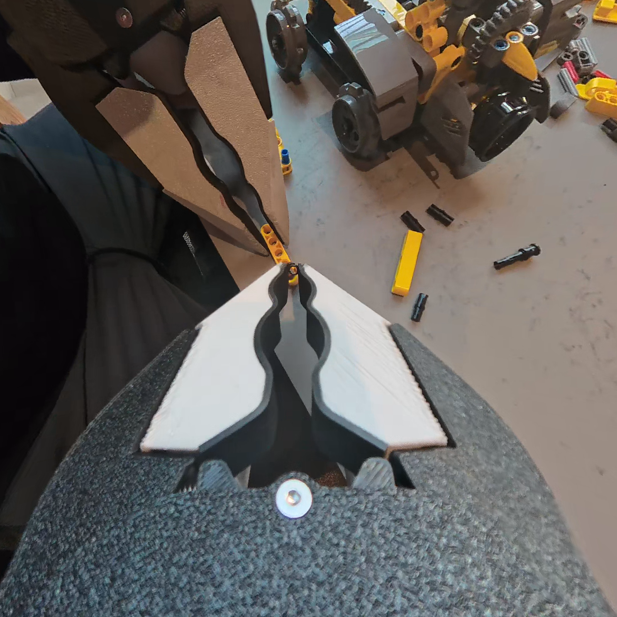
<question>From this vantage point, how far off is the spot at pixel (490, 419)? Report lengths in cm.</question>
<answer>7.2cm.</answer>
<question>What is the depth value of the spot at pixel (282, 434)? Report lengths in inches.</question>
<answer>6.6in.</answer>
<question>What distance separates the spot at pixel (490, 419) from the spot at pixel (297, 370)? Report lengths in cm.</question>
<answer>11.0cm.</answer>
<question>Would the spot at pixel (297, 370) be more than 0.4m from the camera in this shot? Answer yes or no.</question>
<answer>No.</answer>
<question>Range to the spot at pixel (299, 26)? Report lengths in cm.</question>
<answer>18.3cm.</answer>
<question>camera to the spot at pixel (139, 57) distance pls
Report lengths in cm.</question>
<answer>13.1cm.</answer>
